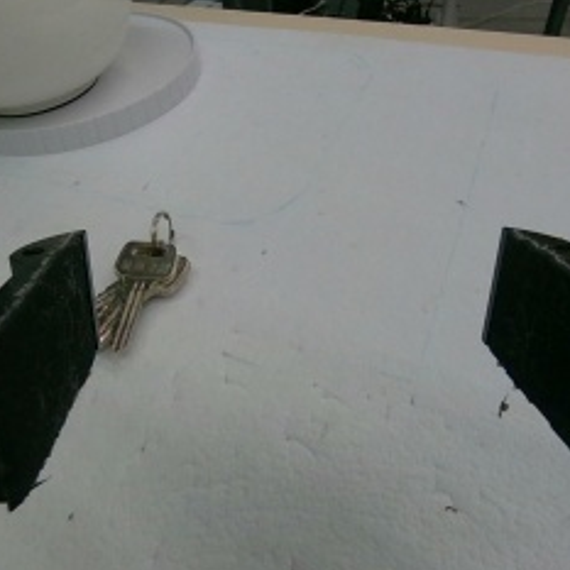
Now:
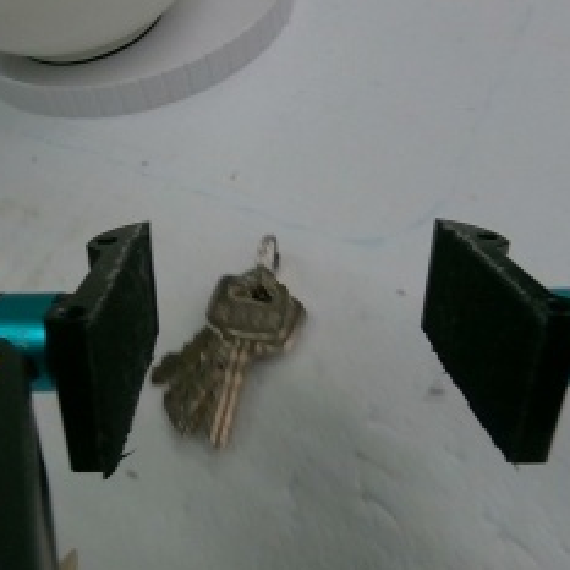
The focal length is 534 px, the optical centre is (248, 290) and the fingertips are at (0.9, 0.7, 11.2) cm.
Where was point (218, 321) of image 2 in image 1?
[123, 270]
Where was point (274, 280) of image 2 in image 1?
[166, 243]
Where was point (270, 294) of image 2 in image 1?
[162, 252]
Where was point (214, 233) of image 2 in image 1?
[127, 223]
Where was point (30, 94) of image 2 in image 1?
out of view
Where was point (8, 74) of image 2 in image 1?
out of view
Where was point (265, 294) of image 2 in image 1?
[159, 253]
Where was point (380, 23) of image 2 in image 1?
[263, 87]
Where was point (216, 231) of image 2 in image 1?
[129, 222]
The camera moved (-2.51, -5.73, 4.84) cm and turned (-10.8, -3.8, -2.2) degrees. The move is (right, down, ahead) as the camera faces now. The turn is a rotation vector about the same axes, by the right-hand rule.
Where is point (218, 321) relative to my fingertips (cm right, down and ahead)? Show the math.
Same point in image 1: (123, 270)
Lens distortion: small
With the camera's turn undone = (123, 270) rotated by (10.8, 3.8, 2.2) degrees = (160, 164)
Shift in y = 164 − 321 = -157 px
Pixels from centre = 164 − 290 = -126 px
Depth = (focal length × move down − pixels from centre × move ahead) ÷ shift = (534 × (-5.73) − (-126) × 4.84) ÷ (-157) = (-3059.82 − (-609.84)) ÷ (-157) = -2449.98 ÷ (-157) = 15.6 cm
Right of the camera = (x − centre x) × depth ÷ focal length = (218 − 248) × 15.6 ÷ 534 = -0.9 cm
Down from the camera = (y − centre y) × depth ÷ focal length = (321 − 290) × 15.6 ÷ 534 = 0.9 cm
From the fingertips = (right, down, depth) − fingertips = (-0.9, 0.9, 15.6) − (0.9, 0.7, 11.2) = (-1.8, 0.2, 4.4) cm
Between the fingers? no
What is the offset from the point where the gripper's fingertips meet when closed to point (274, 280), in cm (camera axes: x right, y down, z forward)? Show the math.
Same point in image 1: (166, 243)
Lens distortion: small
With the camera's turn undone = (166, 243) rotated by (10.8, 3.8, 2.2) degrees = (204, 137)
Shift in y = 137 − 280 = -143 px
Pixels from centre = 137 − 290 = -153 px
Depth = (focal length × move down − pixels from centre × move ahead) ÷ shift = (534 × (-5.73) − (-153) × 4.84) ÷ (-143) = (-3059.82 − (-740.52)) ÷ (-143) = -2319.3 ÷ (-143) = 16.2 cm
Right of the camera = (x − centre x) × depth ÷ focal length = (274 − 248) × 16.2 ÷ 534 = 0.8 cm
Down from the camera = (y − centre y) × depth ÷ focal length = (280 − 290) × 16.2 ÷ 534 = -0.3 cm
From the fingertips = (right, down, depth) − fingertips = (0.8, -0.3, 16.2) − (0.9, 0.7, 11.2) = (-0.1, -1.0, 5.0) cm
Between the fingers? no
